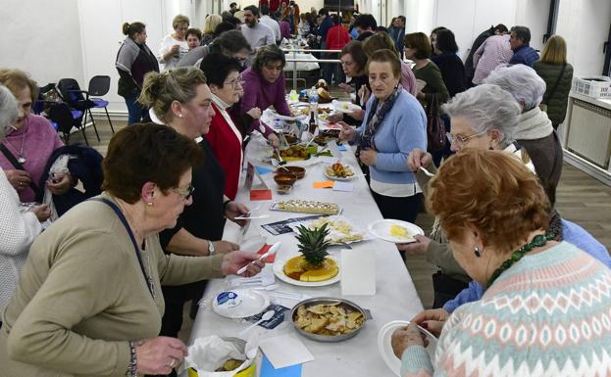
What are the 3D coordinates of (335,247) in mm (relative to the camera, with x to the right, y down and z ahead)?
(131, 253, 2207)

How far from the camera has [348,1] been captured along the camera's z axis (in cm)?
1641

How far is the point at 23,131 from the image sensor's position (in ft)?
8.52

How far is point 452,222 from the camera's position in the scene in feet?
3.55

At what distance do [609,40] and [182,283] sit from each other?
6.37 m

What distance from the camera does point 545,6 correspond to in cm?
784

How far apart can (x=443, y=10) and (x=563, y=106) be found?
3983mm

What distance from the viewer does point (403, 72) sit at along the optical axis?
153 inches

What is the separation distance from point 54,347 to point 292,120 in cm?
316

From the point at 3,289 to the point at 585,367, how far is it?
6.38ft

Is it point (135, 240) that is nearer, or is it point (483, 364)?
point (483, 364)

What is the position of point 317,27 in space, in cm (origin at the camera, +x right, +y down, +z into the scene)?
(35, -475, 1517)

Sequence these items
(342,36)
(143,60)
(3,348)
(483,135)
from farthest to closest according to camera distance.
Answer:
(342,36)
(143,60)
(483,135)
(3,348)

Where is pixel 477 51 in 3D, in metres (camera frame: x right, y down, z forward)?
(2.48, -1.98, 7.42)

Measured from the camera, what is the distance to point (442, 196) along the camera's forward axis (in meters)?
1.08

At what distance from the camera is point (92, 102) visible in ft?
22.3

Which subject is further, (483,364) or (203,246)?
(203,246)

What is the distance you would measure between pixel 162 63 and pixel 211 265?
6123 mm

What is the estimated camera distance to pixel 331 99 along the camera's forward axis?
612 cm

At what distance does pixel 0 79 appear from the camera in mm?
2561

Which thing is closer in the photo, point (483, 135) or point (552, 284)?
point (552, 284)

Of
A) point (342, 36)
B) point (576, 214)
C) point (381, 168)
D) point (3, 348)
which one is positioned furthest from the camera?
point (342, 36)

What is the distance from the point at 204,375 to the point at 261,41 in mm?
6616
